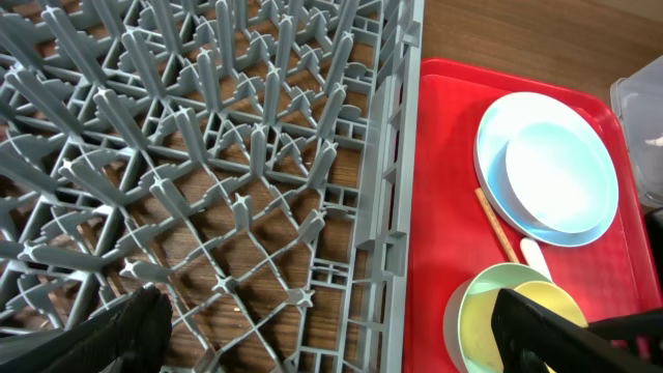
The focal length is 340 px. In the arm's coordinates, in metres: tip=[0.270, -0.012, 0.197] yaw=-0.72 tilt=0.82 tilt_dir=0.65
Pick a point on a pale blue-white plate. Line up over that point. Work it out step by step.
Pale blue-white plate: at (492, 155)
Spot straight below the gripper: (281, 305)
Gap right in the picture ≈ 0.224 m
Gap up in the picture ≈ 0.158 m
Picture right, in the arm's axes = (cos(yaw), sin(yaw)) = (cos(-0.72), sin(-0.72)) = (0.752, -0.659)
Picture up, in the arm's axes = (-sin(yaw), cos(yaw)) = (0.659, 0.752)
Move = gap right · picture right + gap up · picture up = 0.224 · (0.752, -0.659) + 0.158 · (0.659, 0.752) = (0.273, -0.029) m
New position = tip + move = (0.270, -0.012) + (0.273, -0.029) = (0.543, -0.041) m
Length of the move = √(0.273² + (-0.029)²) = 0.275 m
Lined up before moving (within 0.02 m)? 0.275 ≥ 0.02, so no
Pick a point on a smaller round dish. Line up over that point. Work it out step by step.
Smaller round dish: at (560, 170)
Spot straight below the gripper: (281, 305)
Gap right in the picture ≈ 0.297 m
Gap up in the picture ≈ 0.142 m
Picture right, in the arm's axes = (cos(yaw), sin(yaw)) = (cos(-0.72), sin(-0.72)) = (0.752, -0.659)
Picture up, in the arm's axes = (-sin(yaw), cos(yaw)) = (0.659, 0.752)
Move = gap right · picture right + gap up · picture up = 0.297 · (0.752, -0.659) + 0.142 · (0.659, 0.752) = (0.317, -0.089) m
New position = tip + move = (0.270, -0.012) + (0.317, -0.089) = (0.587, -0.101) m
Length of the move = √(0.317² + (-0.089)²) = 0.329 m
Lined up before moving (within 0.02 m)? 0.329 ≥ 0.02, so no
